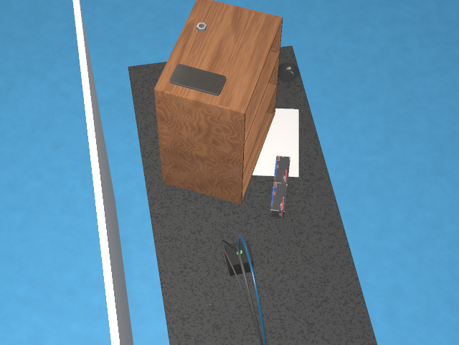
(1) What distance separates the bowl at (x=287, y=72) from the camera?
A) 1.73 metres
B) 3.24 metres
Solution: B) 3.24 metres
(2) Between the phone at (x=198, y=80) and the spot at (x=441, y=152), which is further from where the shot was taken?
A) the phone at (x=198, y=80)
B) the spot at (x=441, y=152)
Solution: B) the spot at (x=441, y=152)
(3) From the camera's point of view, which is nearer: the box at (x=280, y=187) or the spot at (x=11, y=315)?
A) the spot at (x=11, y=315)
B) the box at (x=280, y=187)
Solution: B) the box at (x=280, y=187)
(4) Which is closest to the camera between the spot at (x=92, y=162) and the spot at (x=300, y=171)?
A) the spot at (x=92, y=162)
B) the spot at (x=300, y=171)
Solution: A) the spot at (x=92, y=162)
